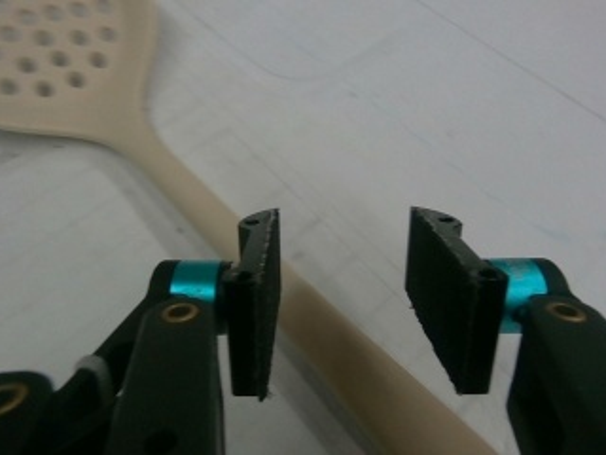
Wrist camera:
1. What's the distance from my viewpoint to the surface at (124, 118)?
180 mm.
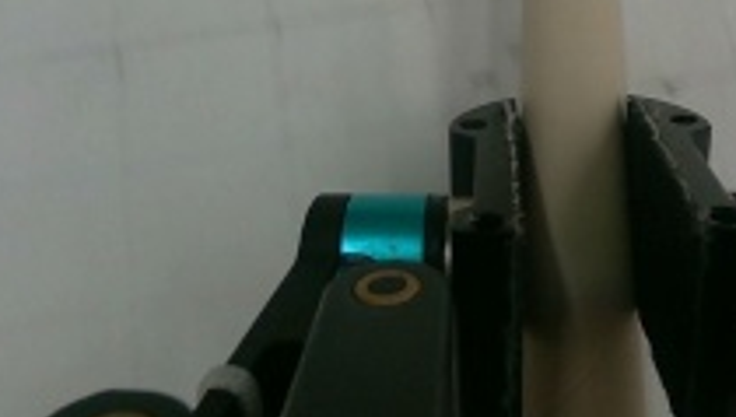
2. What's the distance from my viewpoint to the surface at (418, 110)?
116 mm.
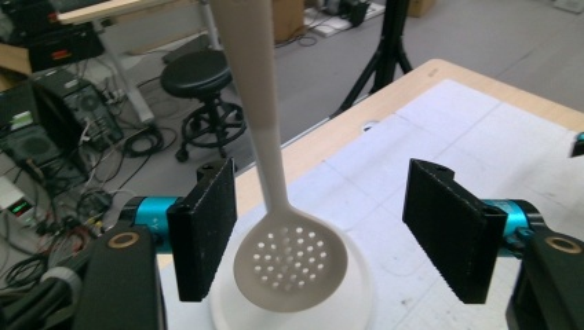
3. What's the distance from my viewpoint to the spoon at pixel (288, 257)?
219 mm.
